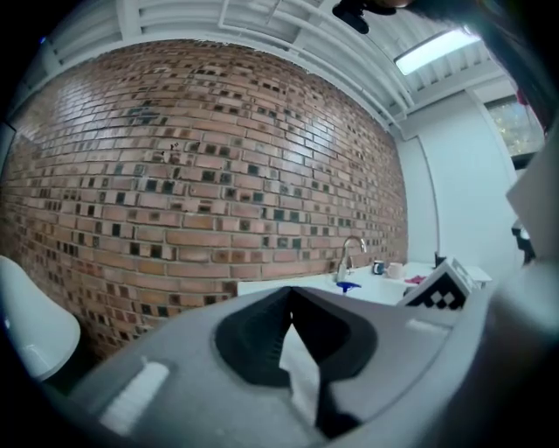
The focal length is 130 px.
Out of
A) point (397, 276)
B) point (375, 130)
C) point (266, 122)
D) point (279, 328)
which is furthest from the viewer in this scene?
point (375, 130)

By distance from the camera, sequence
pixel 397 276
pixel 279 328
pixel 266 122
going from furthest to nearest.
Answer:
pixel 397 276 > pixel 266 122 > pixel 279 328

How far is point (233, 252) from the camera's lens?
47.4cm

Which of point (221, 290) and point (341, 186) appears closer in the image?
point (221, 290)

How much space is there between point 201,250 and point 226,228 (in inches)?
4.85

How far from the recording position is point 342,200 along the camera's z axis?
28.92 inches

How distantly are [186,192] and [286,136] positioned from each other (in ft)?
1.729

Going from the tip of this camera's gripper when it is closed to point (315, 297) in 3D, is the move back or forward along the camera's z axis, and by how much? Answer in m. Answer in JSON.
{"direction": "back", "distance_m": 0.026}

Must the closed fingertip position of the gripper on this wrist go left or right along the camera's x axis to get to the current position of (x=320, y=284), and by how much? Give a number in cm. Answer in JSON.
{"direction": "right", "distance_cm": 16.3}

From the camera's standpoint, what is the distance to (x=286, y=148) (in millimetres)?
593

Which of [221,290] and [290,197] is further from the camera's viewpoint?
[290,197]

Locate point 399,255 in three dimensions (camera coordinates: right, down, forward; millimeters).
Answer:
(1227, 347, 1113)

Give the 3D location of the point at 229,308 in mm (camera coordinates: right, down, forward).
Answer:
(-33, 51, 67)

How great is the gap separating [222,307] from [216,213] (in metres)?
0.450

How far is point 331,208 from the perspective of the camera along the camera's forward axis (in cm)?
69.1

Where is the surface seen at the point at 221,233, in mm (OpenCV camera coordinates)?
(-232, 40, 459)

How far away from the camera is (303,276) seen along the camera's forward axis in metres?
0.597

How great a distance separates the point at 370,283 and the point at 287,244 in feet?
1.830

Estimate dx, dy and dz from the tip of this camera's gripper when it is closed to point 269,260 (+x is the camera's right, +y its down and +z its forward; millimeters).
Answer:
(-69, 104, 423)

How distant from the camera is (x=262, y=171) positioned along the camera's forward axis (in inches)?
21.17

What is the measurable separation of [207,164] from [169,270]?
0.422 meters

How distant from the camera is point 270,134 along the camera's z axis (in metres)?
0.562

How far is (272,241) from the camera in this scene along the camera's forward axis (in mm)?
542

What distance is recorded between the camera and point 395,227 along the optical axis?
1068 millimetres

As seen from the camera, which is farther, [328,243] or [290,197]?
[328,243]

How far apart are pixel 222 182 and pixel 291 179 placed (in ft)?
0.995

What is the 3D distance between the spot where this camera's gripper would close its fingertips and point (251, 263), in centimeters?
42.9
